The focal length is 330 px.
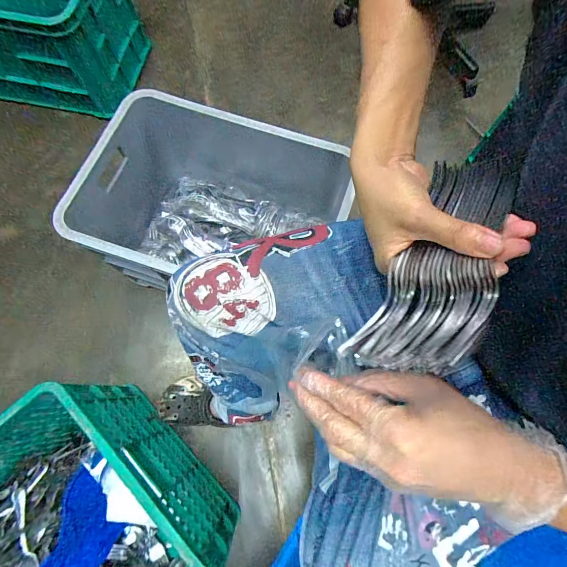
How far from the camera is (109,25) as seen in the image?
898mm

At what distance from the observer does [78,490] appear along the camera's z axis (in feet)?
2.25

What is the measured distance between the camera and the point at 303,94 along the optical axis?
113.4cm

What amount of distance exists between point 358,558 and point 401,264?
340 millimetres

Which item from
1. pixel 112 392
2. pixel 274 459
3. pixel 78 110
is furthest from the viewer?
pixel 78 110

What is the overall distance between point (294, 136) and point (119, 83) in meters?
0.72

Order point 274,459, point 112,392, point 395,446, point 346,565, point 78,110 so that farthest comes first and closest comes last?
point 78,110 > point 274,459 > point 112,392 > point 346,565 > point 395,446

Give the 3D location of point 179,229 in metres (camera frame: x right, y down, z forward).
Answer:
(-0.269, -0.141, 0.862)

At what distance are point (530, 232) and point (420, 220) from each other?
0.238 feet

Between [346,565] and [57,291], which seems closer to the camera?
[346,565]

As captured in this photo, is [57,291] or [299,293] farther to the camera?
[57,291]

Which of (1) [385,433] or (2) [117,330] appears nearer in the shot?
(1) [385,433]

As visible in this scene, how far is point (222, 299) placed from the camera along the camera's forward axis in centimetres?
37.8

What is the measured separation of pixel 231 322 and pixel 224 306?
0.02m

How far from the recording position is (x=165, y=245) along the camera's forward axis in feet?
2.85

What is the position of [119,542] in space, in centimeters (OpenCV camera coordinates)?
(-33.0, 52.3, 67.0)

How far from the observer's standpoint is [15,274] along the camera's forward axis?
0.89 m

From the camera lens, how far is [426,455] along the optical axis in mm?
206

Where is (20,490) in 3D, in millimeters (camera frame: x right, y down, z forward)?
(-527, 415, 667)

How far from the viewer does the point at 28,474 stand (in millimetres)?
680

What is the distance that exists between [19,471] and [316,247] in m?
0.77

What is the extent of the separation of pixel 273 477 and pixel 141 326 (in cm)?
50.7

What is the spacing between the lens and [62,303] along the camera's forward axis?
92.8cm
